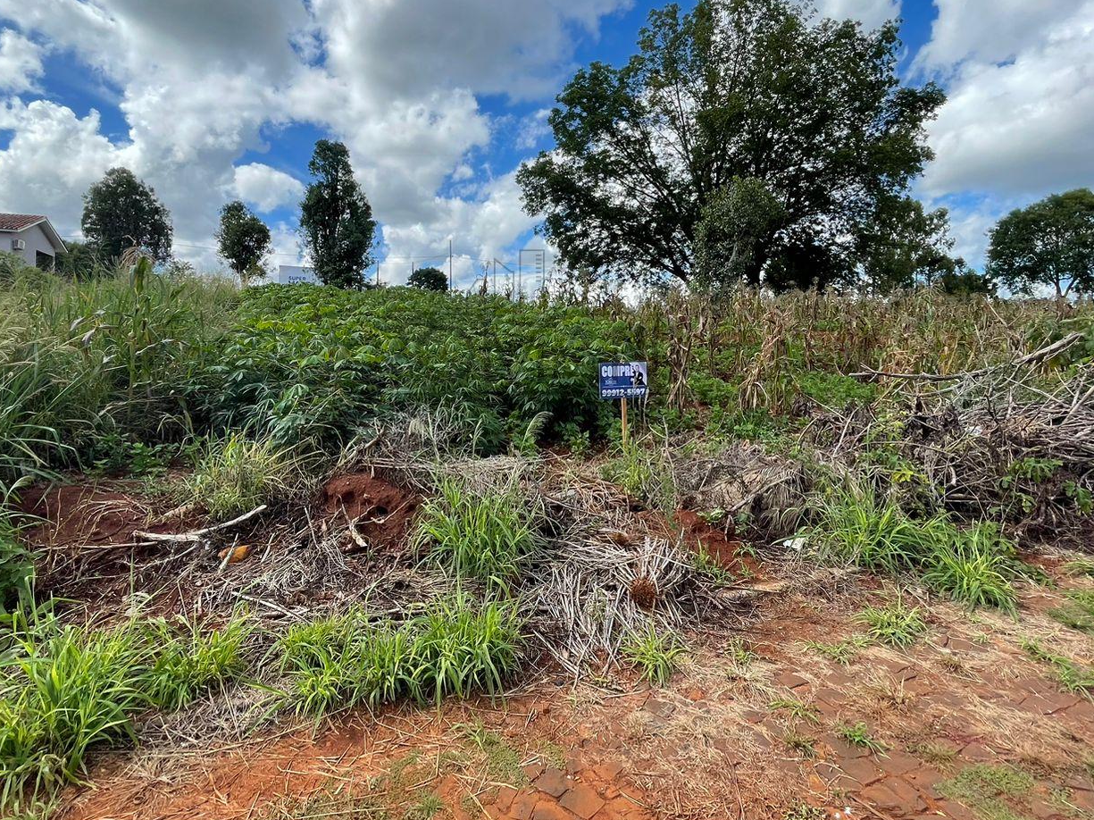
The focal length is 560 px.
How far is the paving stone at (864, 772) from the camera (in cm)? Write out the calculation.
Edge pixels: (843, 772), (882, 772)
Actual span: about 11.5 cm
Span in the image = 882 - 843 = 39 px
Depth = focal length * actual span / span in the image = 560 * 11.5 / 39 = 165.1 cm
